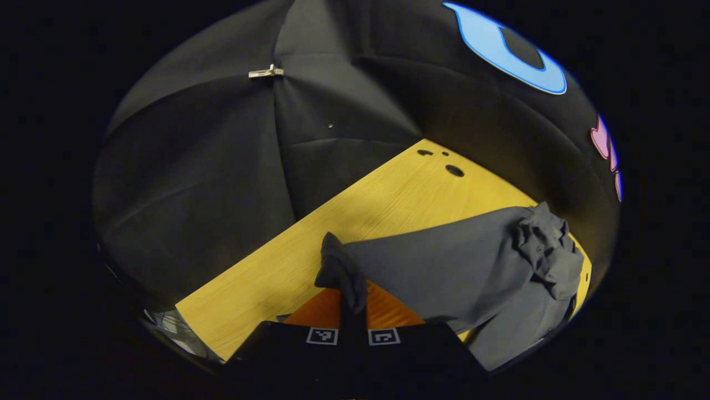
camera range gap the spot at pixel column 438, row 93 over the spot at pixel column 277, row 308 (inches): 6.3
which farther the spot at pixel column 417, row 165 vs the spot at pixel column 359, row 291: spot at pixel column 417, row 165
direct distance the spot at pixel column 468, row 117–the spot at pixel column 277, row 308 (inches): 22.7
